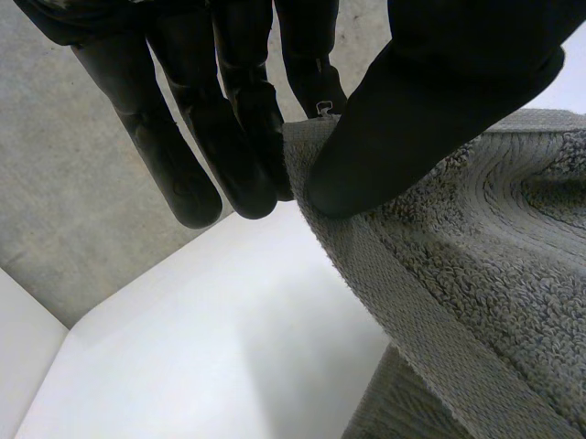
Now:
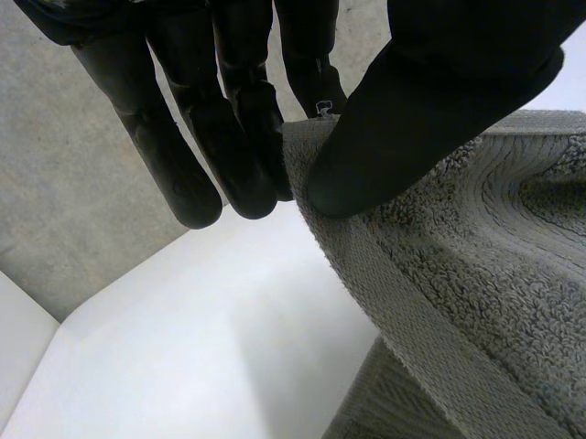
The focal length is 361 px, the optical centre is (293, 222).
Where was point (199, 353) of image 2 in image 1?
[209, 361]
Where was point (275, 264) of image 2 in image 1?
[284, 272]
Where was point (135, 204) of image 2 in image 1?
[143, 211]
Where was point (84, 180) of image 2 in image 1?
[94, 187]
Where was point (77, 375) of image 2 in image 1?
[87, 382]
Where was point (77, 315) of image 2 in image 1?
[86, 321]
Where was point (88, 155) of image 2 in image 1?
[97, 163]
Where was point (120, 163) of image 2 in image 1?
[129, 170]
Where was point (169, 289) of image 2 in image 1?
[178, 296]
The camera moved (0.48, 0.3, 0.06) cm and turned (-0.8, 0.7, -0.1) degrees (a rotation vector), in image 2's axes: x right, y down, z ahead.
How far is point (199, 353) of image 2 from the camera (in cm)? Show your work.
Match in image 1: (209, 361)
Lens distortion: small
With the camera's turn undone = (209, 361) rotated by (0.8, -0.7, 0.1) degrees = (205, 355)
Parallax in x = 205 - 199 = 6 px, too small to triangulate
Depth by eye ≈ 29.7 cm
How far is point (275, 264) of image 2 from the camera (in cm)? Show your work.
Match in image 1: (284, 272)
Lens distortion: small
With the camera's turn undone = (284, 272) rotated by (0.8, -0.7, 0.1) degrees = (280, 267)
Parallax in x = 280 - 275 = 5 px, too small to triangulate
Depth by eye ≈ 35.7 cm
